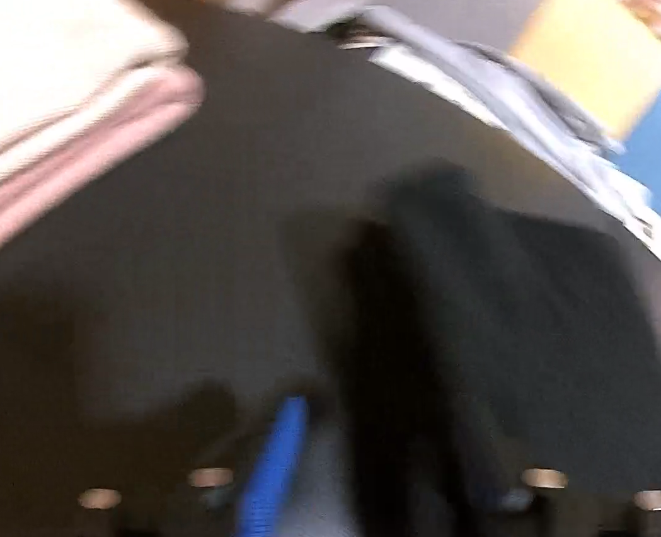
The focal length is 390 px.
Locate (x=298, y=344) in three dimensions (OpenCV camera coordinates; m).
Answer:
(-0.014, 0.032, 0.163)

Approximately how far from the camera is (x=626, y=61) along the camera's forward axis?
71.5cm

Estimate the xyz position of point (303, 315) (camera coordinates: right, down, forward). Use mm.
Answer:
(-12, 21, 173)

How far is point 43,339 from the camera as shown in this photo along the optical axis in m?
0.12

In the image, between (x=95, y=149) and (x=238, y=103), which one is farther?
(x=238, y=103)

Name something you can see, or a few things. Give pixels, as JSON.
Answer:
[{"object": "black garment", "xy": [503, 312]}]

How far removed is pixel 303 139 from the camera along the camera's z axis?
0.26 m

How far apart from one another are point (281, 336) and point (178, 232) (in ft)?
0.23

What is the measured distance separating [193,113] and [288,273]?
0.14 meters

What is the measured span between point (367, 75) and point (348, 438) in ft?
1.15

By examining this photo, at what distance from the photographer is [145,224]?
0.17 meters

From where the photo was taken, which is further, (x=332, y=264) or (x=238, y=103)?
(x=238, y=103)

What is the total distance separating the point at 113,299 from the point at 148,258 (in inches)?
1.01

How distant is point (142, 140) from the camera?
0.20 m

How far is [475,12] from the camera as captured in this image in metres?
0.79

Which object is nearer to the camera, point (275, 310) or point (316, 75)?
point (275, 310)

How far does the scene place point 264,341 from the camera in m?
0.16

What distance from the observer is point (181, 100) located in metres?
0.23
